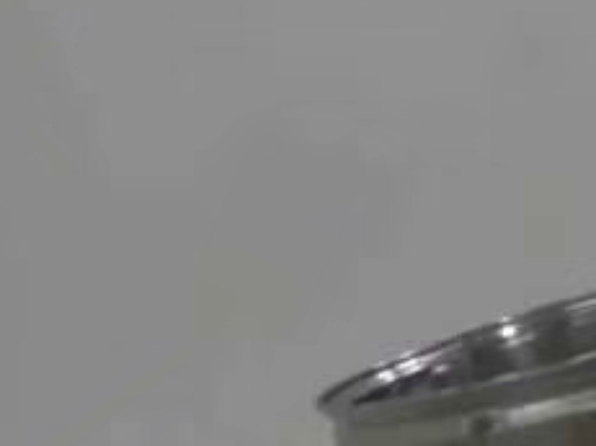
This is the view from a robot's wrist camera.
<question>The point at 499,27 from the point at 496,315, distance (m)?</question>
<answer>0.264</answer>
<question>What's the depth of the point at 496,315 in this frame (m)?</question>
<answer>0.758</answer>
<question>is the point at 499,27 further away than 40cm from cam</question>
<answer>Yes.</answer>
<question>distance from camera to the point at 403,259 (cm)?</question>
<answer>73.7</answer>
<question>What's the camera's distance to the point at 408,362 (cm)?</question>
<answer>47.4</answer>
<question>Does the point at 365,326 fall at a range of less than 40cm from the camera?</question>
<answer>No.</answer>
